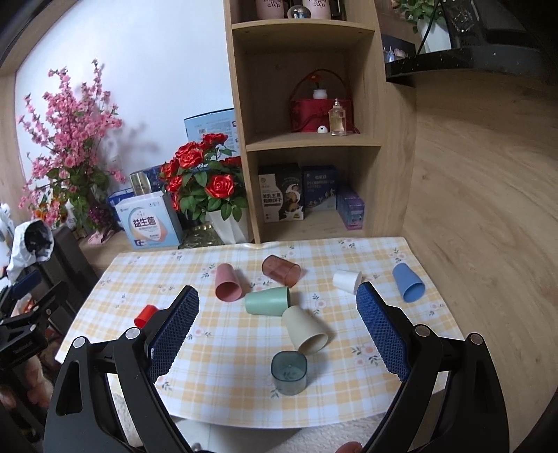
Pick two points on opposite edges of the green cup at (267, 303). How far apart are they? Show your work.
Physical size ≈ 6.3 cm
Edges: (267, 289), (267, 315)
Size in the image = 315 - 289 = 26 px
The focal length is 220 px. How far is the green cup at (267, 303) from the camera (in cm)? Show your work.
Depth = focal length · physical size / size in the image = 220 · 6.3 / 26 = 53.3 cm
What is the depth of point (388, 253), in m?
0.672
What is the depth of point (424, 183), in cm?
55.1
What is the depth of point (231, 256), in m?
0.739
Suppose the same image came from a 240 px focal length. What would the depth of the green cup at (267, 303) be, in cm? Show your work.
Depth = focal length · physical size / size in the image = 240 · 6.3 / 26 = 58.2 cm
